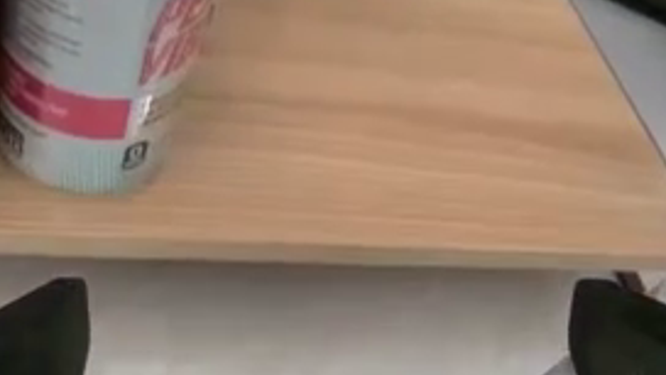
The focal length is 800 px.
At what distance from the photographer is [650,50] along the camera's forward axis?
511mm

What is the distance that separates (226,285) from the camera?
0.295 metres

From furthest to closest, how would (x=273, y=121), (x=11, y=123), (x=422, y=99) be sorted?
(x=422, y=99) > (x=273, y=121) > (x=11, y=123)

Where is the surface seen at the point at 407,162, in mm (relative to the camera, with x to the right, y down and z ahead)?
(27, -9, 303)

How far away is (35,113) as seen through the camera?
0.212m

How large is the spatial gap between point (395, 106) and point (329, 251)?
0.079 meters

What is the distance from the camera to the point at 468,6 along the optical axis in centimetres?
38.6

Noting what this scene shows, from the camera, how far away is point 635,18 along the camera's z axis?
0.531 m

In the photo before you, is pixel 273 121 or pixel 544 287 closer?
pixel 273 121

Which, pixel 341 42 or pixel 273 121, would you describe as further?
pixel 341 42

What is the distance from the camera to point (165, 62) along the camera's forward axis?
0.207 meters

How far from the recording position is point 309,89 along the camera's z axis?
0.309m

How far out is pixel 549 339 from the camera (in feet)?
1.101

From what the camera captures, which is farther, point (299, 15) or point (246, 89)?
point (299, 15)

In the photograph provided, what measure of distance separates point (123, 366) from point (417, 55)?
17.9cm

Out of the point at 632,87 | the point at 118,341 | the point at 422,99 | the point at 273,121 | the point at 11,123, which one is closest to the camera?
the point at 11,123

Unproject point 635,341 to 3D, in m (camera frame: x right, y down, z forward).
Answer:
(0.034, 0.017, 0.094)

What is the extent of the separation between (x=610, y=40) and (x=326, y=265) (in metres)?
0.281

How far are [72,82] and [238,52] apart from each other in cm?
11.4

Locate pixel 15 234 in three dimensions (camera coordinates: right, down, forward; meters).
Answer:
(-0.094, 0.014, 0.225)

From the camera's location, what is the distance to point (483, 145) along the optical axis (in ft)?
1.065

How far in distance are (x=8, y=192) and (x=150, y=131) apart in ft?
0.157

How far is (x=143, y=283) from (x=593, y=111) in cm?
21.3
